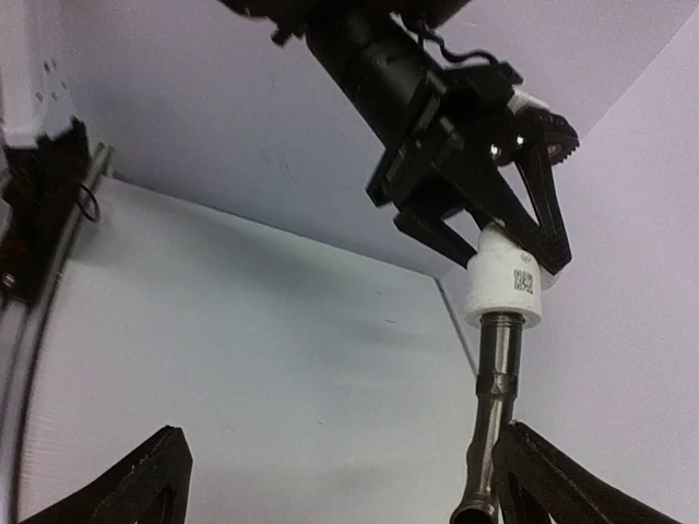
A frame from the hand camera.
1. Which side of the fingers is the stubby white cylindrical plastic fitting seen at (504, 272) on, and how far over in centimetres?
right by 7.0 centimeters
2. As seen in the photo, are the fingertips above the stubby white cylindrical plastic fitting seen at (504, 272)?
no
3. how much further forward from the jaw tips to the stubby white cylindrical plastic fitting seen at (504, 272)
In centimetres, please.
7.6 centimeters
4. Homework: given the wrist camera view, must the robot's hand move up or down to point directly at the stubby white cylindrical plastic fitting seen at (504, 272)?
up
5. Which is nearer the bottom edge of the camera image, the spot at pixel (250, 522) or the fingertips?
the spot at pixel (250, 522)
